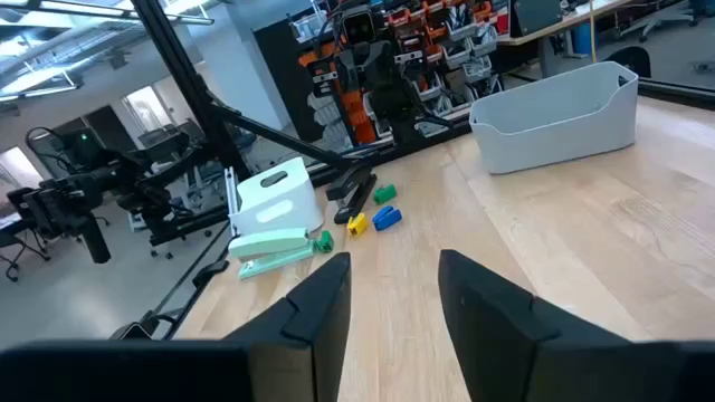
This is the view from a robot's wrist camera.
Taking depth into account, what's the distance between the spot at pixel x=325, y=218 and the spot at pixel x=402, y=239? -> 19 cm
I need the actual distance from the spot at pixel x=383, y=41 to the spot at pixel x=579, y=45, not the on-screen one. -> ~386 cm
How far do you reckon the spot at pixel x=346, y=125 is from the spot at pixel x=144, y=295? -> approx 194 cm
the depth at the spot at pixel x=402, y=239? -> I'd estimate 46 cm.
Find the depth of the spot at pixel x=346, y=125. -> About 271 cm from the camera.
Which is farther from the spot the photo was taken from, the spot at pixel x=28, y=292 or the spot at pixel x=383, y=41? -> I think the spot at pixel x=28, y=292.
Under 700 cm from the camera, the spot at pixel x=579, y=45? -> Yes
Depth ordering question: the spot at pixel x=325, y=218 in front of the spot at pixel x=144, y=295 relative to the camera? -> Yes
